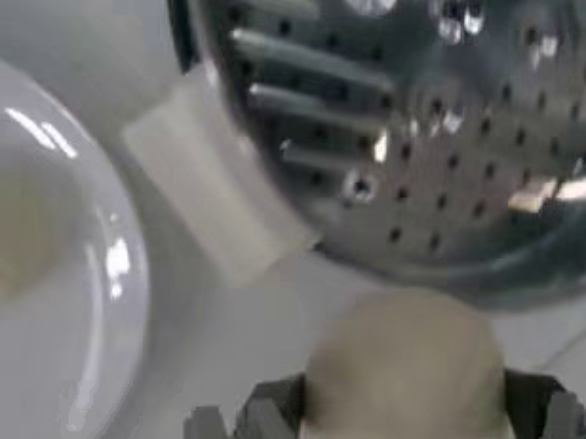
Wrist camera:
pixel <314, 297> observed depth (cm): 49.0
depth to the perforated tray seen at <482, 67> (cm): 34.5
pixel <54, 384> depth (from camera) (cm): 44.5
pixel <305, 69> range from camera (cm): 32.3
